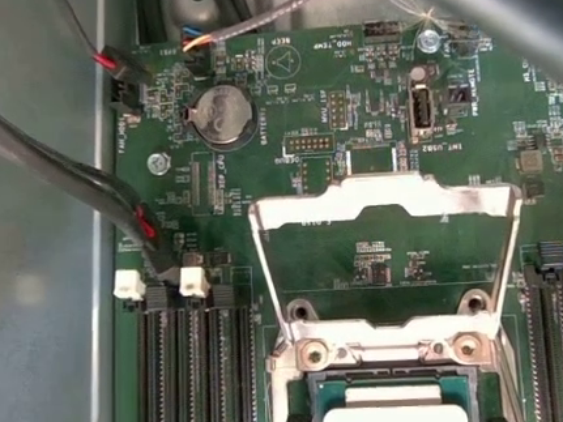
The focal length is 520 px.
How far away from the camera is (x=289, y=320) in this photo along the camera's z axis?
16.0 centimetres

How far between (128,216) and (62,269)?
0.035 meters

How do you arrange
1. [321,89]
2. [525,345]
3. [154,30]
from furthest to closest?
1. [154,30]
2. [321,89]
3. [525,345]

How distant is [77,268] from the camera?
0.544 feet

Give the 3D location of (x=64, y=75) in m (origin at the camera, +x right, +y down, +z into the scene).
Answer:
(-0.066, -0.042, 0.163)

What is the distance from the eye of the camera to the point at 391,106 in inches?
6.64

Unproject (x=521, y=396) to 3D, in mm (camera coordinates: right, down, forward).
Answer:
(73, 56, 151)

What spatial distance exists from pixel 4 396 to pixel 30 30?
0.096 meters

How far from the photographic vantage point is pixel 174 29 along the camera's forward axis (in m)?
0.204

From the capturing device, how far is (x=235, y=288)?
160 millimetres

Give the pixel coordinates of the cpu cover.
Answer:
[308,213]

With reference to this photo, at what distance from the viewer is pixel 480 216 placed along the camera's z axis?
6.23 inches

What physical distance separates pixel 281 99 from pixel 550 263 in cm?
9.9

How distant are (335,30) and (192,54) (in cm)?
4.9

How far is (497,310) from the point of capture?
5.44 inches

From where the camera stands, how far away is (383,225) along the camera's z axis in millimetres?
165

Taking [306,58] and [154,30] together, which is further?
[154,30]
